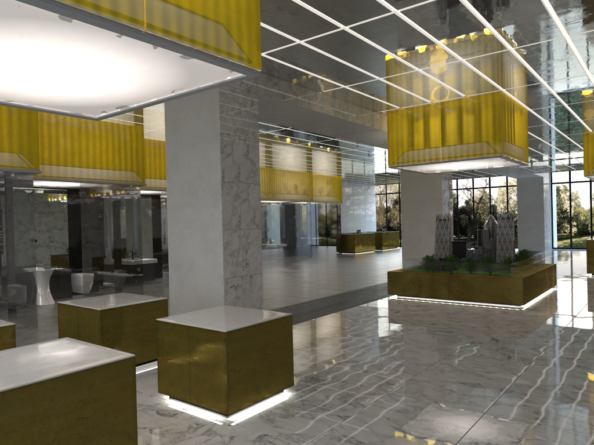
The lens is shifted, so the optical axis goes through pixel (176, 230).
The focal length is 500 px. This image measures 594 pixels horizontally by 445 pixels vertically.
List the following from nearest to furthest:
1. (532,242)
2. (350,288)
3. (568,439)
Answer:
1. (568,439)
2. (350,288)
3. (532,242)

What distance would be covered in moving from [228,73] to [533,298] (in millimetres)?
13741

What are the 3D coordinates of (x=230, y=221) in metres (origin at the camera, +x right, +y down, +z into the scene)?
(1.12, -0.19, 10.32)

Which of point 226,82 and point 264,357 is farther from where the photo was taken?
point 264,357

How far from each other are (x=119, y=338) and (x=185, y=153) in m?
4.47

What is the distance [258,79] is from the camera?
11084mm

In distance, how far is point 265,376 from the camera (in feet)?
22.1

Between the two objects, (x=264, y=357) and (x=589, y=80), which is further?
(x=589, y=80)

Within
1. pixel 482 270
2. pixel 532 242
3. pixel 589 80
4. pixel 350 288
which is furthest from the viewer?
pixel 532 242

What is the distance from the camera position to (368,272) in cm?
2401

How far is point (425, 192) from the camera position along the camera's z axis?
20.3 meters

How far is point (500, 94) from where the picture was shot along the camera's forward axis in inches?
525

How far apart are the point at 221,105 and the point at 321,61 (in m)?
2.42

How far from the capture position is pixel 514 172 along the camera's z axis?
31529 millimetres

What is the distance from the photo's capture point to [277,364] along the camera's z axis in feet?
22.8

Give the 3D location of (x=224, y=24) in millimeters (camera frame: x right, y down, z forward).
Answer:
(491, -2100, 5042)

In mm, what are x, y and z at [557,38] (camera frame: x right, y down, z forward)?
(7348, -3690, 9529)

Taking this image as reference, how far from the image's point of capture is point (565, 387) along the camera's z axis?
23.5 feet

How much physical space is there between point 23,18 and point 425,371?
7.78m

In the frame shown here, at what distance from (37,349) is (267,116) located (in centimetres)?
990

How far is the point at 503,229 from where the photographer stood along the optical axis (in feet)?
52.0

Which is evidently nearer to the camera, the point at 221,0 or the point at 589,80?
the point at 221,0

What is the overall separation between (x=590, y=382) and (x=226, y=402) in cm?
567
